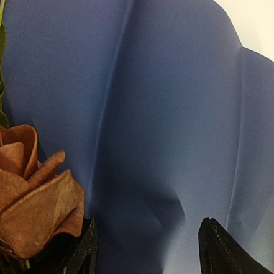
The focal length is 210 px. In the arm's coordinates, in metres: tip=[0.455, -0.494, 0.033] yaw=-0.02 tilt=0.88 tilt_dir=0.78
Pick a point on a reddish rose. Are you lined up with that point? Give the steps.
Reddish rose: pixel (16, 194)
Where the gripper would land if lowered vertically: (134, 221)
Error right in the picture ≈ -0.059 m
Error up in the picture ≈ 0.023 m
Picture right, in the arm's axes = (cos(yaw), sin(yaw)) = (cos(-0.02), sin(-0.02)) = (1.000, -0.020)
Picture up, in the arm's axes = (-sin(yaw), cos(yaw)) = (0.020, 1.000)
Move = error right × picture right + error up × picture up = -0.059 × (1.000, -0.020) + 0.023 × (0.020, 1.000) = (-0.059, 0.024) m
New position = tip + move = (0.455, -0.494) + (-0.059, 0.024) = (0.396, -0.470) m
Length of the move = √((-0.059)² + 0.024²) = 0.064 m
Lined up (within 0.02 m)? 0.064 ≥ 0.02, so no
